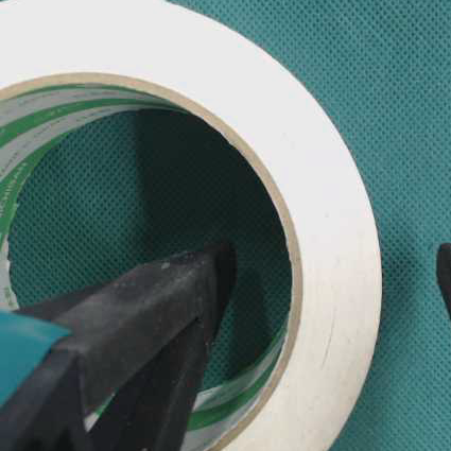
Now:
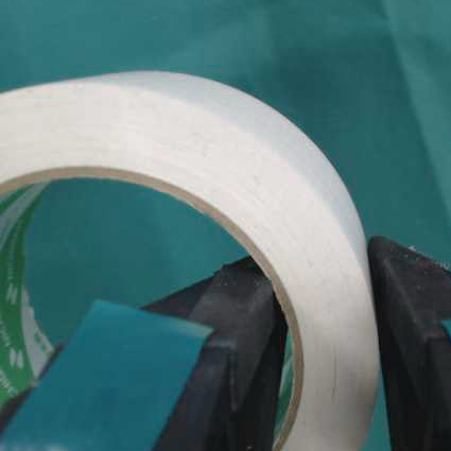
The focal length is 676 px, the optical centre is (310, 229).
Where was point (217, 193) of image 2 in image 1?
moved
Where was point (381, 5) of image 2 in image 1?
out of view
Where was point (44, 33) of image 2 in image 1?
out of view
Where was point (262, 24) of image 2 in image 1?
out of view
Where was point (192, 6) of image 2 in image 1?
out of view
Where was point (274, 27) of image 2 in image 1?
out of view
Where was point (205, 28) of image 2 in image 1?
out of view
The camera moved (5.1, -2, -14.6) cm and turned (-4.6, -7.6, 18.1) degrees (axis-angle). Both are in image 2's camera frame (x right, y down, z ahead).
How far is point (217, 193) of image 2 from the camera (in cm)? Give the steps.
In image 1: it moved, so can't triangulate
Estimated depth ≈ 11.6 cm
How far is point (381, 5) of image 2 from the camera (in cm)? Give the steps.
In image 1: out of view, so can't triangulate
Estimated depth ≈ 31.2 cm
